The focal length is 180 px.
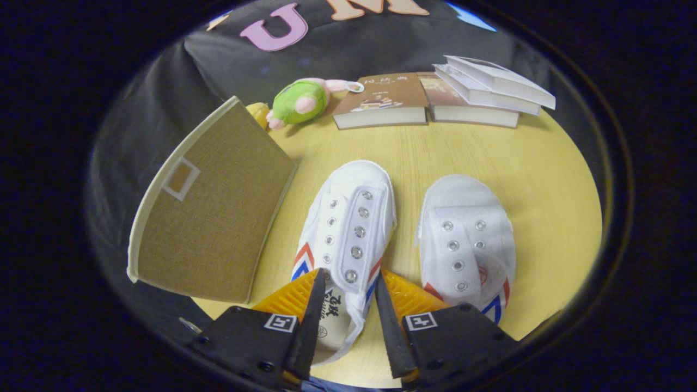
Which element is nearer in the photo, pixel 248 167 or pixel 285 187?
pixel 248 167

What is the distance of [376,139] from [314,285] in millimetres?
254

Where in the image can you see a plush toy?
(302,100)

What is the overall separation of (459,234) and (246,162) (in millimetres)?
252

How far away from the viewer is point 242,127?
0.183 meters

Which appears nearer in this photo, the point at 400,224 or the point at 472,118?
the point at 400,224

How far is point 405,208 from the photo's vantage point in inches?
7.69

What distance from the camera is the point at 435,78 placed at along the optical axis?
29.6cm

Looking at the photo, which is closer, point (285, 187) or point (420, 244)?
point (420, 244)

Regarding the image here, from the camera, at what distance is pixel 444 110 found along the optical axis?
23.3 centimetres

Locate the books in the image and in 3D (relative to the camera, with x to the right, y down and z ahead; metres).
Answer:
[435, 98], at (0.148, -0.214, 0.239)

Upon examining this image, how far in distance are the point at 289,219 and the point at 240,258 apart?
95 millimetres

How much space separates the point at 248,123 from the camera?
19.1cm

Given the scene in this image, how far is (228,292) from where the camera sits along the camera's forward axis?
0.157 m

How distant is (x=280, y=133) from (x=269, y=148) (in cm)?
20.2

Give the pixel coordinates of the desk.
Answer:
(544, 179)

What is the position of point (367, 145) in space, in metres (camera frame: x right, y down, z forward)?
(0.024, -0.106, 0.272)

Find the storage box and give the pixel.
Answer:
[207, 213]

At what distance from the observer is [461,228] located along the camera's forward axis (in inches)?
4.68

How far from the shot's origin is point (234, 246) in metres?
0.184

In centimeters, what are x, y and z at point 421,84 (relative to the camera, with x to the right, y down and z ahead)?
(15.2, -30.2, 28.8)
